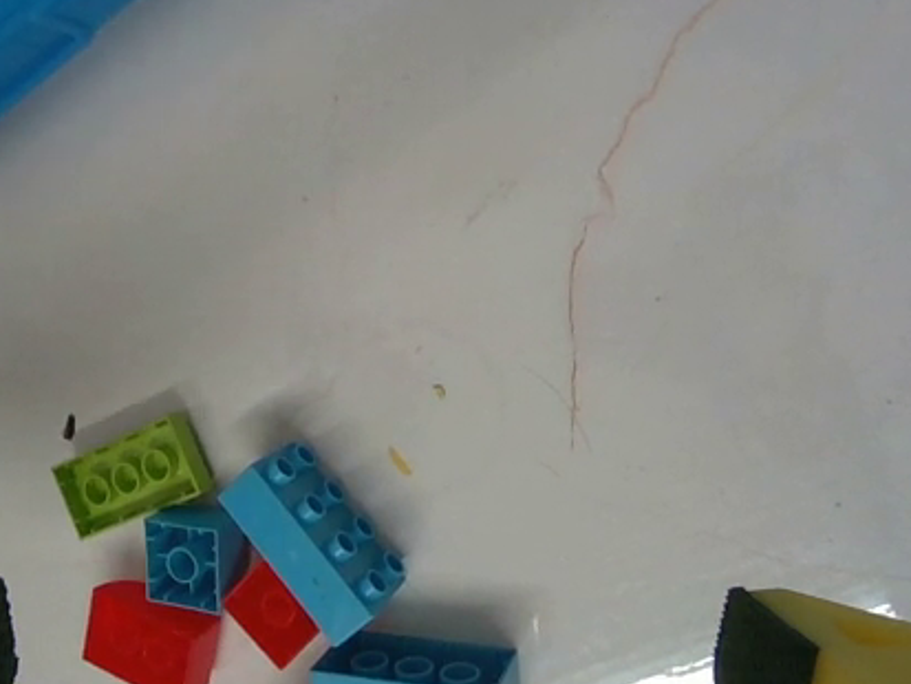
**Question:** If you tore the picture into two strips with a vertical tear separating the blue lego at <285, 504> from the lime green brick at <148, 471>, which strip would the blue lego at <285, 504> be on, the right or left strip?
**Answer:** right

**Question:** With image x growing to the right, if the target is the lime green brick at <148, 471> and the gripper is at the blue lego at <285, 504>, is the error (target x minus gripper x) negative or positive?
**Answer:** negative

